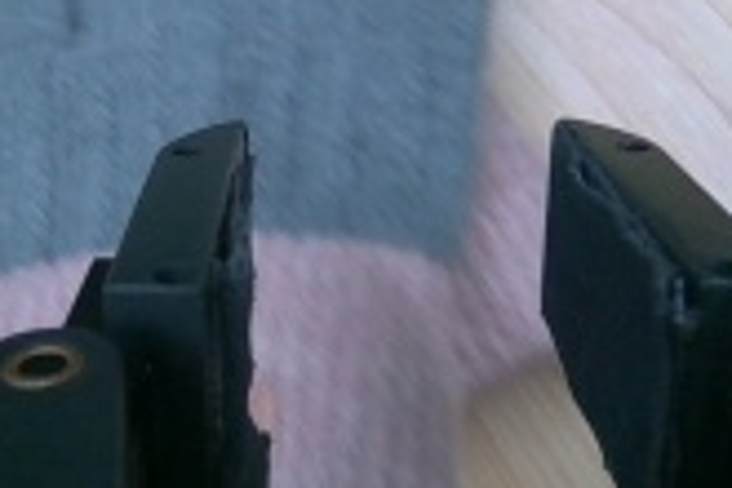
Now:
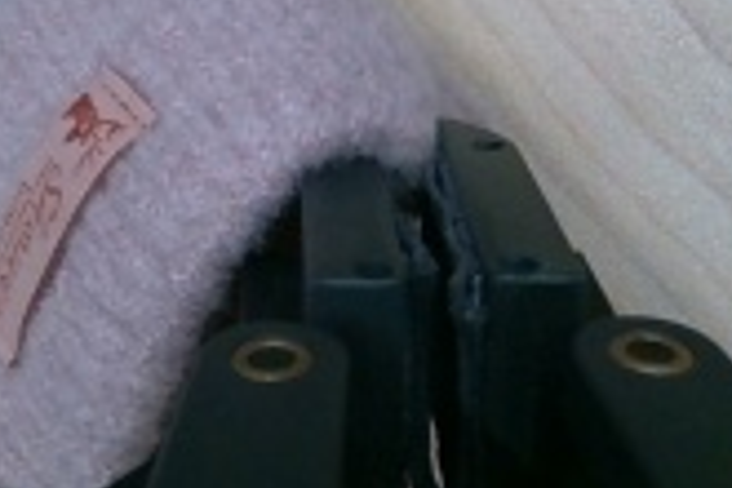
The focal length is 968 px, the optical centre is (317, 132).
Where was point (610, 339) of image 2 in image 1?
on the gripper
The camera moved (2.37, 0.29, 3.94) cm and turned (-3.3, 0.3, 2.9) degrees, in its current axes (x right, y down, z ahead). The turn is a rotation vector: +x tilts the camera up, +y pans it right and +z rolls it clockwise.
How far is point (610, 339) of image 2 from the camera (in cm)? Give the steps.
In image 1: it moves with the camera, so can't triangulate
Estimated depth ≈ 7.1 cm
